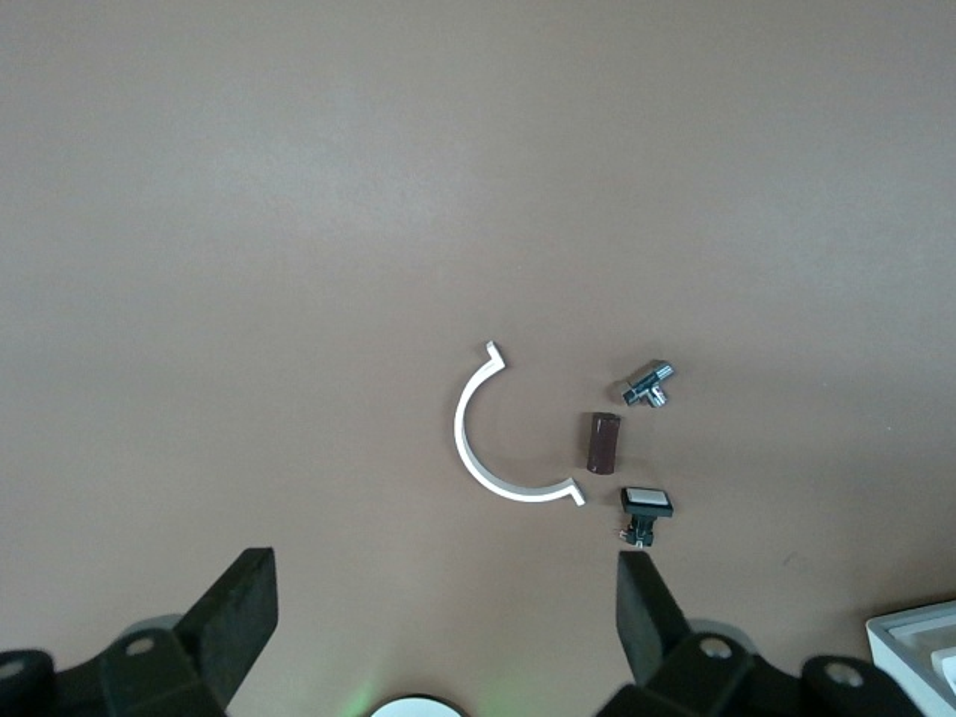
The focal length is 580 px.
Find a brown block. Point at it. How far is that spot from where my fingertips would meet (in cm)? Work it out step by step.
Where the fingertips would meet: pixel (446, 583), depth ~ 16.4 cm
Brown block: pixel (601, 444), depth ~ 60.4 cm
Forward = object depth - fingertip depth = 60.4 - 16.4 = 44.0 cm
Right of the fingertips ~ 13.4 cm
Down from the fingertips ~ 2.1 cm
Distance = sqrt(forward**2 + right**2 + down**2) = sqrt(44.0**2 + 13.4**2 + 2.1**2) = 46.0 cm
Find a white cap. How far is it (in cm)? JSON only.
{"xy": [646, 510], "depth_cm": 60.7}
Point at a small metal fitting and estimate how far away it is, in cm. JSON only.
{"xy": [652, 386], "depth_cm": 59.8}
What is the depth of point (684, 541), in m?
0.646
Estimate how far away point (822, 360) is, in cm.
60.1
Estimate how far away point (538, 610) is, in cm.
67.1
